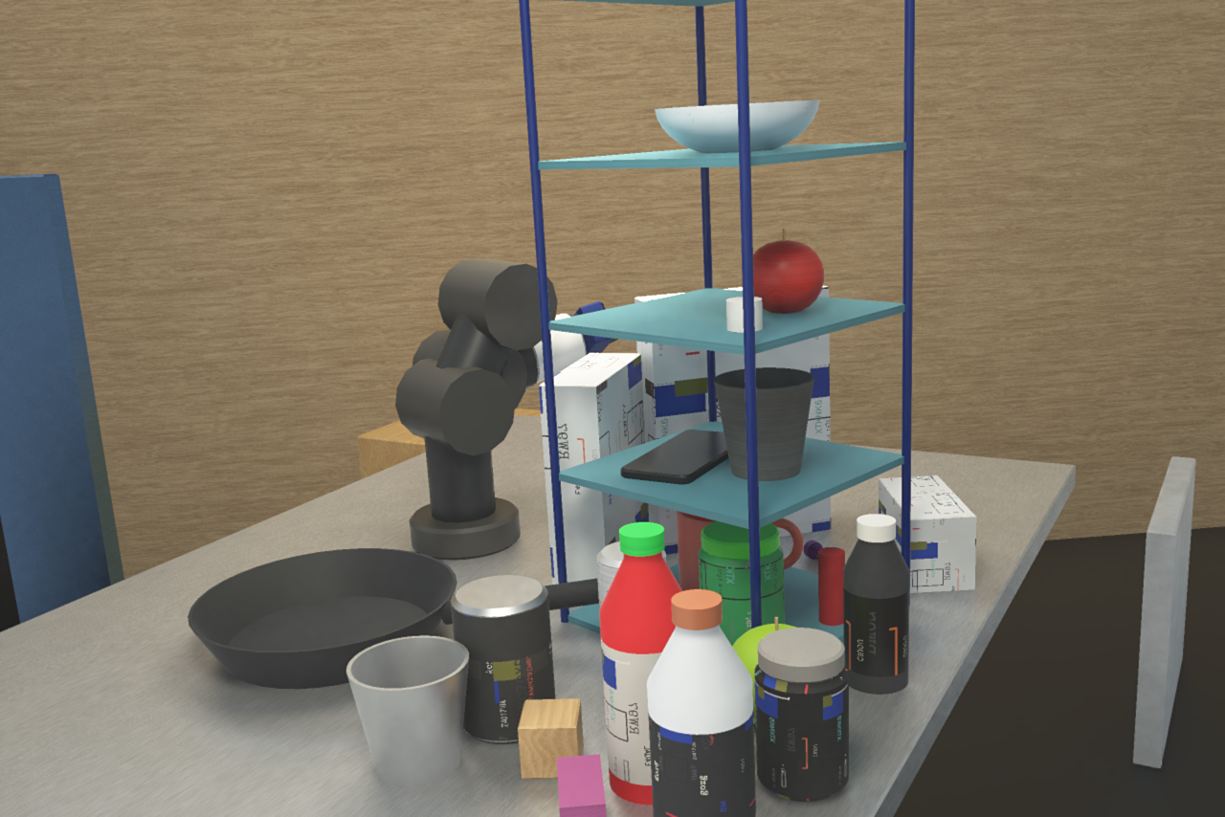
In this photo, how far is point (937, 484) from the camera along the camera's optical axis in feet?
3.939

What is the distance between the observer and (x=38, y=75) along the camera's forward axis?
10.277 ft

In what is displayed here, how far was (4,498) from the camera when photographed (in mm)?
2462

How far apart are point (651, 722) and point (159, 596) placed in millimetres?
709

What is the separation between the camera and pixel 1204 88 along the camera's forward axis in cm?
338.2

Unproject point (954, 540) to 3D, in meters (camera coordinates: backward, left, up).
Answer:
(-1.109, -0.323, -0.125)

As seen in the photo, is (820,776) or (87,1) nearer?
(820,776)

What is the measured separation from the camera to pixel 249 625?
1121 mm

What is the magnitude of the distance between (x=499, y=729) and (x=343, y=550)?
375mm

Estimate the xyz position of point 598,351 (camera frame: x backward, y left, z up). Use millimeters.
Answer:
(-1395, 16, 68)

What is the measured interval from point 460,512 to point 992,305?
8.489ft

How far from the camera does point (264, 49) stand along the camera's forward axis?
10.371 ft

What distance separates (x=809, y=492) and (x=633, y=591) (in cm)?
25.5

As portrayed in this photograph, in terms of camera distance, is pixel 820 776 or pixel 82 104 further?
pixel 82 104

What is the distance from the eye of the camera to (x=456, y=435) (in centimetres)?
124.0

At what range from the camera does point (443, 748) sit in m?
0.837
